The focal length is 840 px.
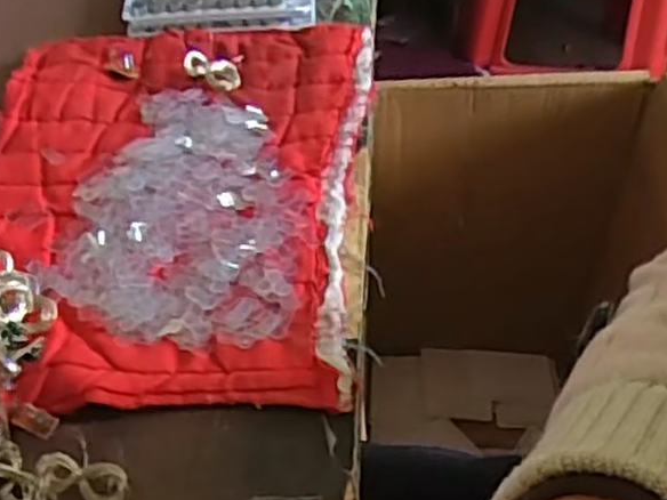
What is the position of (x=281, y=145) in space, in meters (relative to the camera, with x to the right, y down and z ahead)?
(-0.031, -0.061, 0.504)

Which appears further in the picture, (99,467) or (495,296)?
(495,296)

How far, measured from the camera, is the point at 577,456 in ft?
0.771

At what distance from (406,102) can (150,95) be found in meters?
0.422

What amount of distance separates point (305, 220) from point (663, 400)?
0.238m

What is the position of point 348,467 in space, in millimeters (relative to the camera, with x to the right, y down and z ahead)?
(7, 96, 366)

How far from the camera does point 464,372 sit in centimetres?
126.1

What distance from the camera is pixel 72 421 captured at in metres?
0.381

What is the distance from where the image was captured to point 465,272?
3.782ft

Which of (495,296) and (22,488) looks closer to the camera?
(22,488)

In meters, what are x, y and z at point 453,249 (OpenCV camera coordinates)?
(0.157, 0.001, 1.122)

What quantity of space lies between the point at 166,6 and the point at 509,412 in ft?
2.616

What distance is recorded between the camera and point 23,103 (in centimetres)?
52.8

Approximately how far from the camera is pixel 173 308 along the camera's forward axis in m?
0.419

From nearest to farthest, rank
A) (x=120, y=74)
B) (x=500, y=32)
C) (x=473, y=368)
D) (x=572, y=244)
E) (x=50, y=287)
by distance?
(x=50, y=287)
(x=120, y=74)
(x=572, y=244)
(x=473, y=368)
(x=500, y=32)

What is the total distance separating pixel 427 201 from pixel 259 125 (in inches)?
21.93

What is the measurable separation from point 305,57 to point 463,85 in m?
0.386

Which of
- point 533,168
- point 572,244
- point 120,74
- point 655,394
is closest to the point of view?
point 655,394

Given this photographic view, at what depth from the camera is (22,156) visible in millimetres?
506

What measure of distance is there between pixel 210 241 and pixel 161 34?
0.205 meters

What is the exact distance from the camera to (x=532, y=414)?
118.6 centimetres

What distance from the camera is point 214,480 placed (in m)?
0.363
